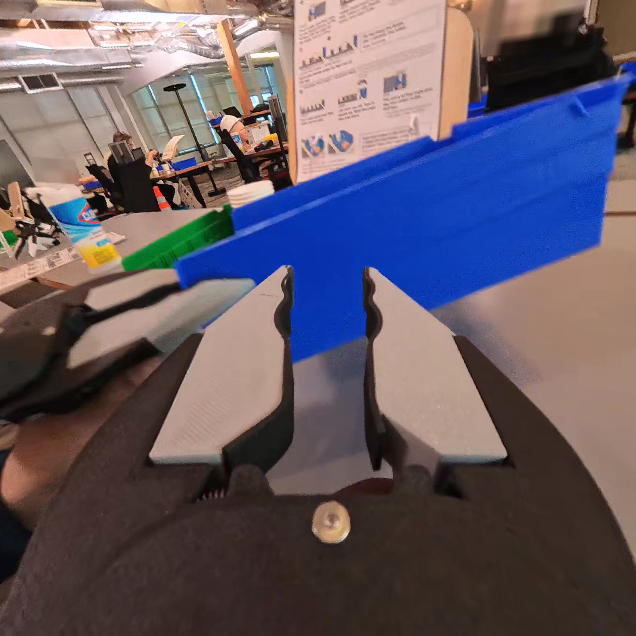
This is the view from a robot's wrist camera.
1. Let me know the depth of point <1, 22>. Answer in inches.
177.9in.
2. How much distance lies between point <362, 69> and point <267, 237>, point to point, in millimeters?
508mm.
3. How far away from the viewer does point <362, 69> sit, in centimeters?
51.3cm.
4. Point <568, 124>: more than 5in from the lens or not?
Yes.
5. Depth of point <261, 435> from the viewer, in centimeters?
7.0cm.
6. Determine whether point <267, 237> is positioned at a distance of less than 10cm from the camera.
No.
